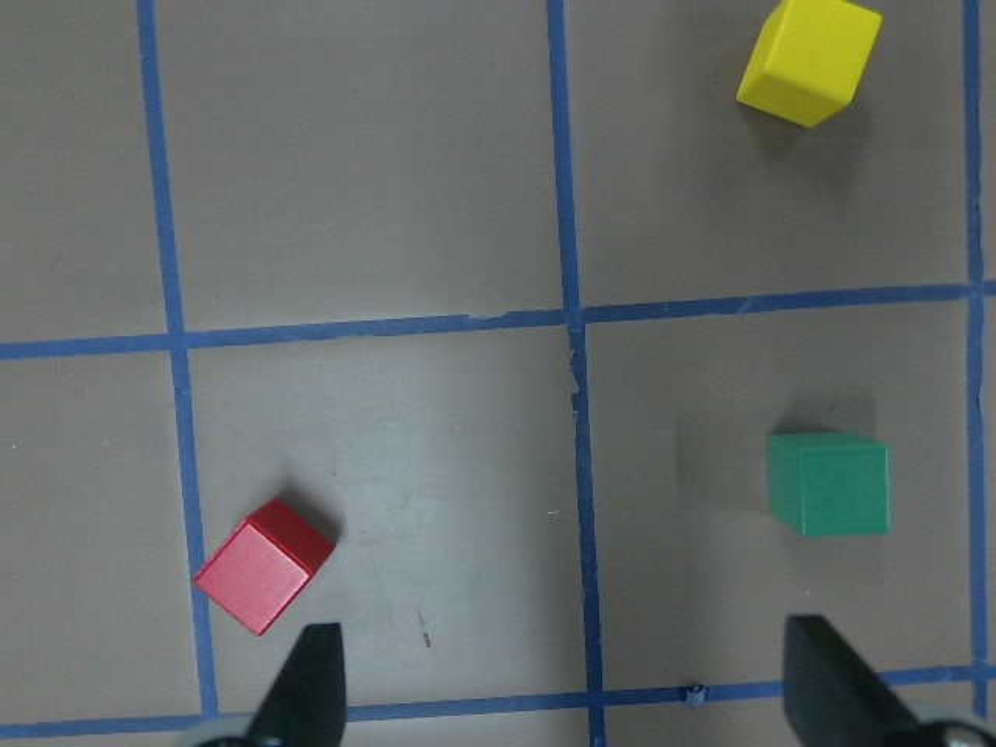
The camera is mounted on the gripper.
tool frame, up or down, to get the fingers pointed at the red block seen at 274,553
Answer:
down
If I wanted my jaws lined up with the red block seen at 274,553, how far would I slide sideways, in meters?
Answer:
left by 0.139 m
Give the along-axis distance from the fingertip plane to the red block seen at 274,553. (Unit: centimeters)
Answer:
22.7 cm
